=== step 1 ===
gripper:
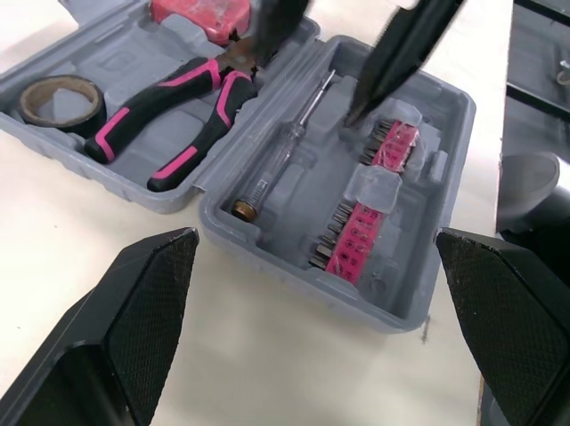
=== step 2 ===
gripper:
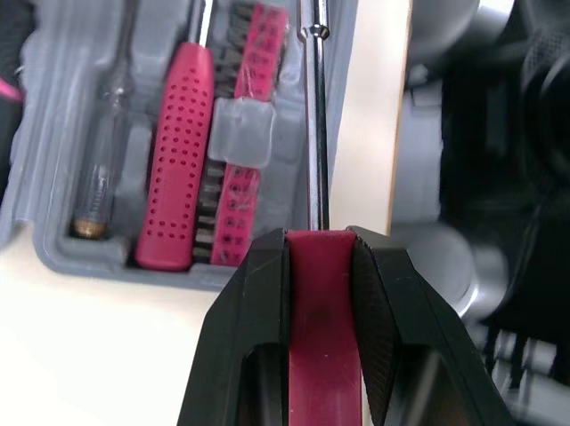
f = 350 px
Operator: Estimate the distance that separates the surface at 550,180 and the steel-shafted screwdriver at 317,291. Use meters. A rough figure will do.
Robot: 0.23 metres.
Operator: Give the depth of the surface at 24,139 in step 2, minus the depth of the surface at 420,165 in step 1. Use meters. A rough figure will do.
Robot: -0.09 metres.
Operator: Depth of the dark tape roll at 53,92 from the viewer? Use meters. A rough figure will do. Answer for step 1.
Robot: 0.20 metres.
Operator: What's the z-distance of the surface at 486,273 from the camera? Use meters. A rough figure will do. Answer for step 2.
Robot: 0.28 metres.
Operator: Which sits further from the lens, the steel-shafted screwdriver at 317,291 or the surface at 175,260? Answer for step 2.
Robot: The surface at 175,260.
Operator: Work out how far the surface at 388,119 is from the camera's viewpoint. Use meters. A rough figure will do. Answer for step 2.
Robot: 0.20 metres.
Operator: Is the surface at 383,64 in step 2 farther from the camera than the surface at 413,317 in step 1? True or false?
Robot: True.
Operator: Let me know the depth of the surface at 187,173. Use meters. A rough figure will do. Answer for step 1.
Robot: 0.18 metres.
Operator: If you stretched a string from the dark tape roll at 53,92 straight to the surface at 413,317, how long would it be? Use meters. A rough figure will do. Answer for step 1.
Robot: 0.22 metres.
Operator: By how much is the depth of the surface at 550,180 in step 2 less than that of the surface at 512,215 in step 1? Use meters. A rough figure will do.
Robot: 0.13 metres.
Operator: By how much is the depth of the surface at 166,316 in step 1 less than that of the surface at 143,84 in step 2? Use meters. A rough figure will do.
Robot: 0.08 metres.
